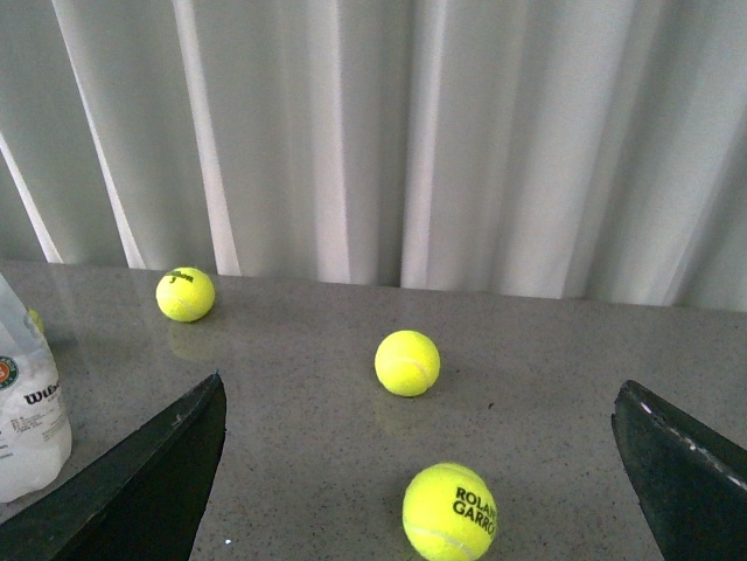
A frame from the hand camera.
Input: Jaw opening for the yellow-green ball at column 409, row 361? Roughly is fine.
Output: about 6 centimeters
